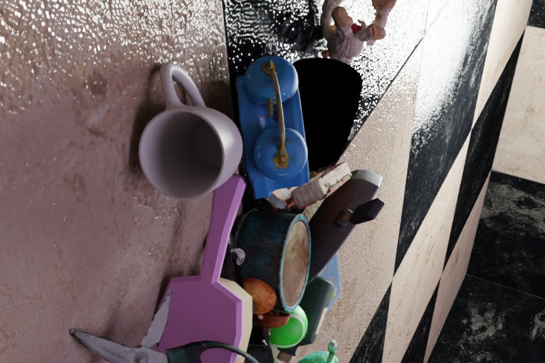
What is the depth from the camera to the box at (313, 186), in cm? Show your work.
Opposite edges: (272, 206), (351, 172)
True span across the line of sight: about 10.1 cm
Span in pixels = sqrt((351 - 272)^2 + (206 - 172)^2) = 86 px
Focal length: about 710 px
Depth = focal length * true span / span in pixels = 710 * 10.1 / 86 = 83.4 cm
